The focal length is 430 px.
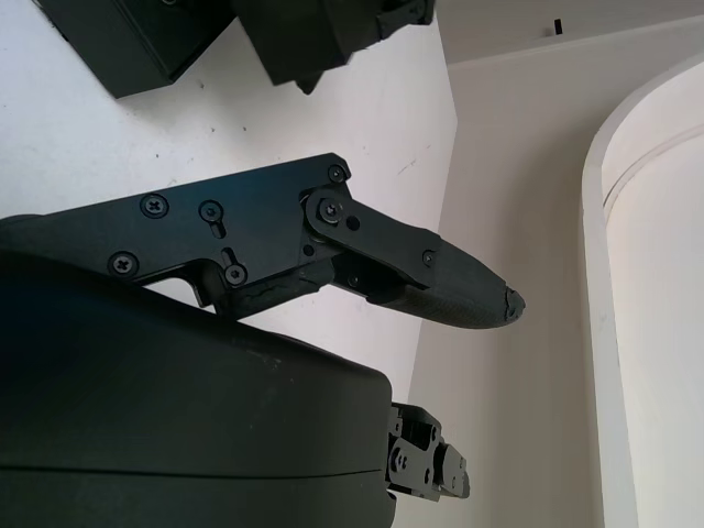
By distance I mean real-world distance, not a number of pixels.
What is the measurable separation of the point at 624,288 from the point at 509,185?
359 millimetres

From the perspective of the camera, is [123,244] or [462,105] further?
[462,105]

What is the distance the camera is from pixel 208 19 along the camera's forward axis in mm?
203

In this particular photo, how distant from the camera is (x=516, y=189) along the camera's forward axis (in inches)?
40.87

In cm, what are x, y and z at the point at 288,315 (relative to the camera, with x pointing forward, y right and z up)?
(34.7, -5.8, -4.0)

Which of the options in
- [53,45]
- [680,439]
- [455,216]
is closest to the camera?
[53,45]

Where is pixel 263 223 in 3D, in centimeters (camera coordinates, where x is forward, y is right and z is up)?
(8.1, -1.8, 0.8)

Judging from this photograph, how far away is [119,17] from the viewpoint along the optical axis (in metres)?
0.166

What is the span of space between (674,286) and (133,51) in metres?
0.928

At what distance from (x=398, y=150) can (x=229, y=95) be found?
34.3 cm

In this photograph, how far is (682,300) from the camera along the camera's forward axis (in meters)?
0.779

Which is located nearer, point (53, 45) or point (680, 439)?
point (53, 45)

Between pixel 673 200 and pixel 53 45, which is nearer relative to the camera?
pixel 53 45

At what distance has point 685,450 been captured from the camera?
2.190ft

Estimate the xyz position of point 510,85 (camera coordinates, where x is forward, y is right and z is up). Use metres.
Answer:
(1.226, 0.427, 0.512)

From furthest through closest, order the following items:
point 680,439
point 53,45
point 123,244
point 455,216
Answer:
1. point 455,216
2. point 680,439
3. point 53,45
4. point 123,244

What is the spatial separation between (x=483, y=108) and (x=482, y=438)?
0.880 meters

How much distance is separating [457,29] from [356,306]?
4.359ft

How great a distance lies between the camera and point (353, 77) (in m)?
0.451

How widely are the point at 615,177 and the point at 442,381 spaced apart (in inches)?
22.78

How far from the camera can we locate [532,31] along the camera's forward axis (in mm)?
1319

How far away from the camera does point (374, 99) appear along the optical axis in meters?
0.505

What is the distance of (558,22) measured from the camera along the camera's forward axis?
1.311 metres
